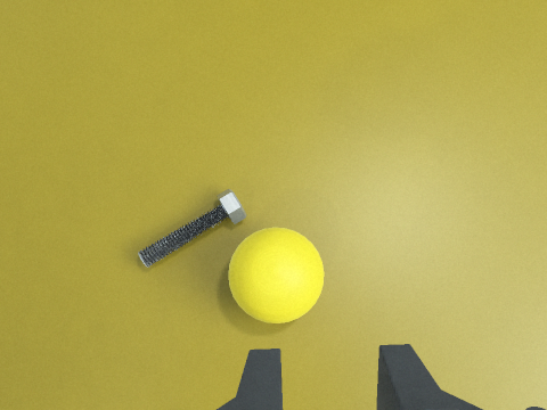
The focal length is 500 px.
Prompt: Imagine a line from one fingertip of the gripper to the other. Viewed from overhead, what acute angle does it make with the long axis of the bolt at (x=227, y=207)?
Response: 30°

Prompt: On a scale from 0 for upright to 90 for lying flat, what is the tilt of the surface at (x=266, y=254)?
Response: 68°

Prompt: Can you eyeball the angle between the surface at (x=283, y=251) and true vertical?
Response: 65°

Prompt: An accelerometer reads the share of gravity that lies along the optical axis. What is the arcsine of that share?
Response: 77°

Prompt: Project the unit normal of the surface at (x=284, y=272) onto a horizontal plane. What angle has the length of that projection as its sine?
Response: 9°

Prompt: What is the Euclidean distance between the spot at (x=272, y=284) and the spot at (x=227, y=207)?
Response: 2.1 inches

